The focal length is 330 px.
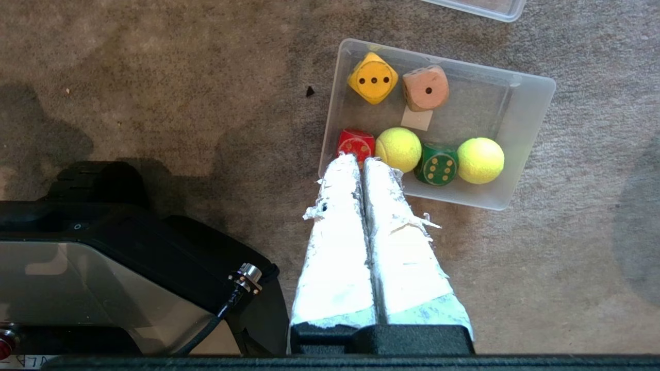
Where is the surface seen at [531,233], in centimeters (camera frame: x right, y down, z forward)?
(34.1, 7.2, 55.9)

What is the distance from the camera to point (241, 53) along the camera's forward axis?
1.525 feet

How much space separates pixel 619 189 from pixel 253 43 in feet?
2.010

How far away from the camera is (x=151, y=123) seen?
19.81 inches

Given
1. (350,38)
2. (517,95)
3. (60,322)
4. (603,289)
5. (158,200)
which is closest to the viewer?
(60,322)

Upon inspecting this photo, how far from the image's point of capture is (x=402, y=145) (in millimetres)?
444

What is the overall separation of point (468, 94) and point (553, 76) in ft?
0.402

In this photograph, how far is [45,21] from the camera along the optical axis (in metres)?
0.454

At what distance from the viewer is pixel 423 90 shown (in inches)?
16.73

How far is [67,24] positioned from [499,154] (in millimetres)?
617

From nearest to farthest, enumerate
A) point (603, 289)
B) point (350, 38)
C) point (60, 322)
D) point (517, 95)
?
point (60, 322)
point (350, 38)
point (517, 95)
point (603, 289)

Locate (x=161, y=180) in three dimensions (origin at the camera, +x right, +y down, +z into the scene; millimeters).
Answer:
(-272, -16, 538)

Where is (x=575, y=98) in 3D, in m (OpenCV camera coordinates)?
(0.356, -0.134, 0.479)

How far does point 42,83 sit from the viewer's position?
0.484m

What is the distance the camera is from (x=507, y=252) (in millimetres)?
573

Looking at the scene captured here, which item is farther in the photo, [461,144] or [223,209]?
[223,209]

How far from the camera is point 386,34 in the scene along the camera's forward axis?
1.481 feet

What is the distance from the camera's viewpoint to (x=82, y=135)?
51.2 cm

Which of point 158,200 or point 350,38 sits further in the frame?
point 158,200

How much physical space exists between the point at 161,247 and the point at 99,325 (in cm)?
9.1

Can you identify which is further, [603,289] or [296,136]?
[603,289]

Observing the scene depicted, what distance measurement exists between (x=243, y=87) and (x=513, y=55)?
382 millimetres

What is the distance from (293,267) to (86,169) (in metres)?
0.342
